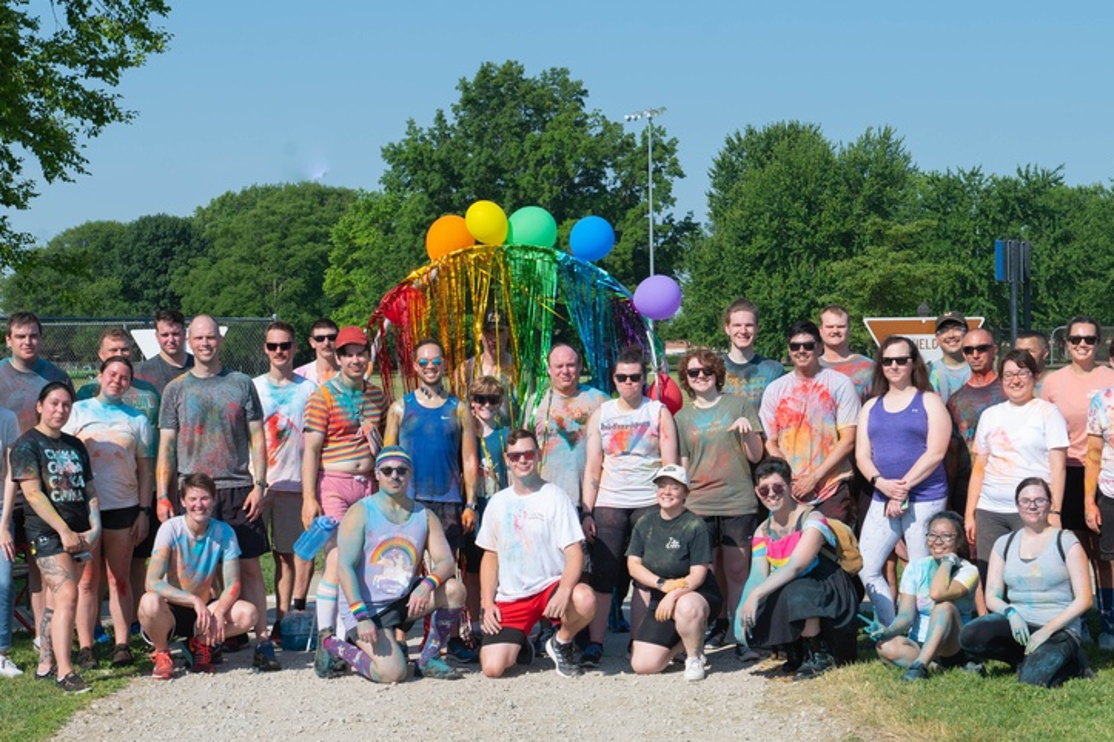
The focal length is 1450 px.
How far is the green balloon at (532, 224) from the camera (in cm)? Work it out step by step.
Edges: (508, 226), (557, 226)
True size ≈ 32.0 cm
Apparent size = 557 - 508 = 49 px
Distance from the camera = focal length · true size / apparent size = 1450 · 32.0 / 49 = 946.9 cm
